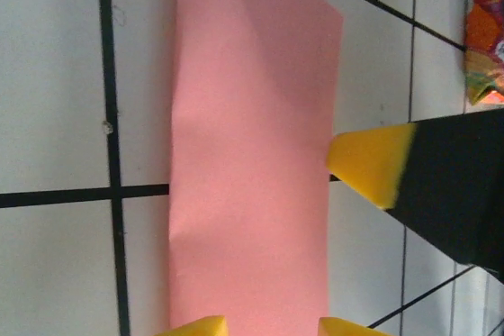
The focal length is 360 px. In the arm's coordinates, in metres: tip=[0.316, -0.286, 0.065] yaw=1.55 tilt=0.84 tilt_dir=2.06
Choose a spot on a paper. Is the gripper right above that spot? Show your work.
Paper: pixel (250, 166)
Where the gripper would land: (169, 286)
Offset right in the picture: about 0.039 m
Offset up in the picture: about 0.046 m
Picture right, in the arm's axes = (cos(yaw), sin(yaw)) = (cos(1.55), sin(1.55)) = (0.021, 1.000)
Picture up, in the arm's axes = (-sin(yaw), cos(yaw)) = (-1.000, 0.021)
Move = offset right * picture right + offset up * picture up = 0.039 * (0.021, 1.000) + 0.046 * (-1.000, 0.021) = (-0.045, 0.040) m
Goal = tip + move = (0.316, -0.286) + (-0.045, 0.040) = (0.271, -0.246) m
Distance to move = sqrt((-0.045)^2 + 0.040^2) = 0.060 m
Lined up (within 0.02 m)? 0.060 >= 0.02, so no
